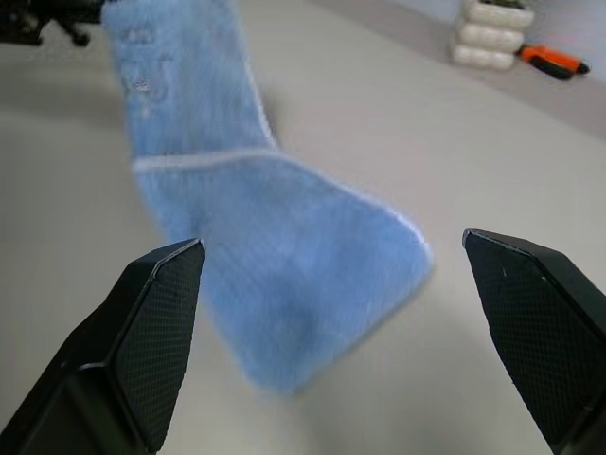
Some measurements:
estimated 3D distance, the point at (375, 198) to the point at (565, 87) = 403 mm
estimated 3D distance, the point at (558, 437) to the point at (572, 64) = 627 mm
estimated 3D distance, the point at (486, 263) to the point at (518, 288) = 15 mm
